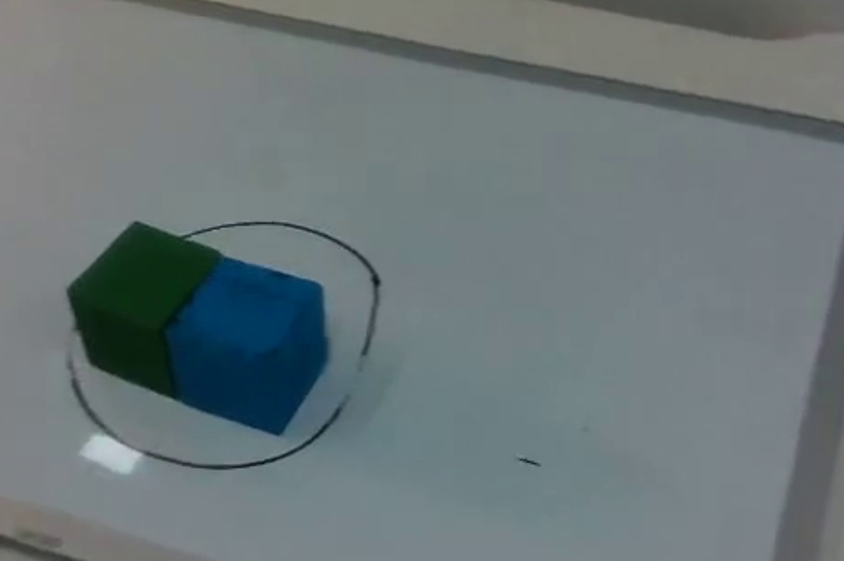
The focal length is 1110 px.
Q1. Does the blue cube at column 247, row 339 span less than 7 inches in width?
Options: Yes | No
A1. Yes

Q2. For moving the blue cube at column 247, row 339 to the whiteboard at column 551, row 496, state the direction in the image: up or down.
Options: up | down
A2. down

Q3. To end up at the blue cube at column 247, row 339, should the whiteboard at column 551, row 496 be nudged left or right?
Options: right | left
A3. left

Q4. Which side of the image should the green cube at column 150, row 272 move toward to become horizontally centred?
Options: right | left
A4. right

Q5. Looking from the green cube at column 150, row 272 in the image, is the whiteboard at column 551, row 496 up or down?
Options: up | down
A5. down

